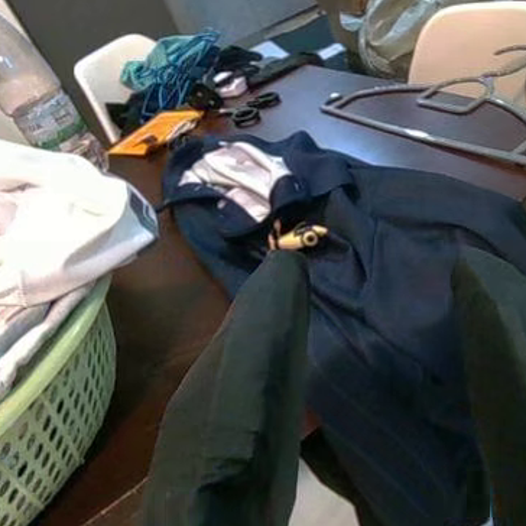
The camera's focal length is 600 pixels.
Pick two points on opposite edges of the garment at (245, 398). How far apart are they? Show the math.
Physical span: about 1.7 cm
Opposite edges: (176, 391), (303, 405)
Span in pixels = sqrt((303 - 176)^2 + (405 - 391)^2) = 128 px
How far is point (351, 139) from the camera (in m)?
0.633
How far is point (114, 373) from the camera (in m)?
0.435
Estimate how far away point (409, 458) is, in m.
0.410
